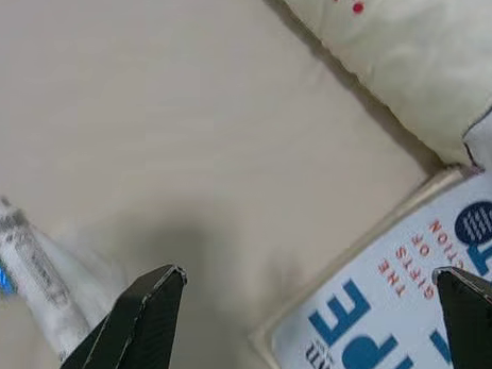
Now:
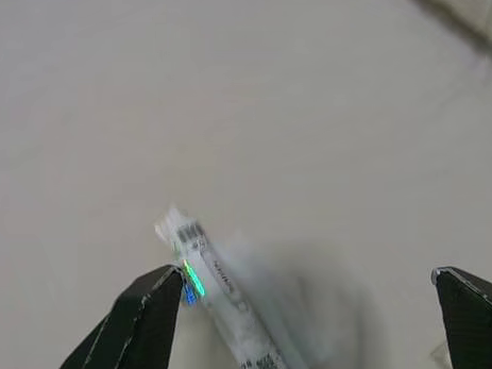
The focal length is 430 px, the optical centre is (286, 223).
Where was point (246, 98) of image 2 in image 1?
[77, 79]
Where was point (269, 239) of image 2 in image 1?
[94, 230]
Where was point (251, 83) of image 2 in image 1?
[84, 63]
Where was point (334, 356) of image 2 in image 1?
hidden
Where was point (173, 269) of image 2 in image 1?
on the gripper
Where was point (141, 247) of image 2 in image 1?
out of view
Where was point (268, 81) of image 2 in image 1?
[103, 63]
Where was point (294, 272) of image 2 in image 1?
[118, 264]
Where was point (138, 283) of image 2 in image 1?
on the gripper
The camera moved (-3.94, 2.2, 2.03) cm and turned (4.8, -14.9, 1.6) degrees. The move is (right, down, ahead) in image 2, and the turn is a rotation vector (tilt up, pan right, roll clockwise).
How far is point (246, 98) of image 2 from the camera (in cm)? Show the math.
Same point in image 1: (77, 79)
Lens distortion: small
With the camera's turn undone = (77, 79) rotated by (-4.8, 14.9, -1.6) degrees = (202, 132)
Parallax in x = 202 - 246 = -44 px
Pixels from centre = 202 - 286 = -84 px
Depth = (focal length · move right - pixels from centre · move ahead) / parallax = (430 · (-3.94) - (-84) · 2.03) / (-44) = (-1694.2 - (-170.52)) / (-44) = -1523.68 / (-44) = 34.6 cm
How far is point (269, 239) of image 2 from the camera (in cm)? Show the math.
Same point in image 1: (94, 230)
Lens distortion: small
With the camera's turn undone = (94, 230) rotated by (-4.8, 14.9, -1.6) degrees = (217, 268)
Parallax in x = 217 - 269 = -52 px
Pixels from centre = 217 - 286 = -69 px
Depth = (focal length · move right - pixels from centre · move ahead) / parallax = (430 · (-3.94) - (-69) · 2.03) / (-52) = (-1694.2 - (-140.07)) / (-52) = -1554.13 / (-52) = 29.9 cm
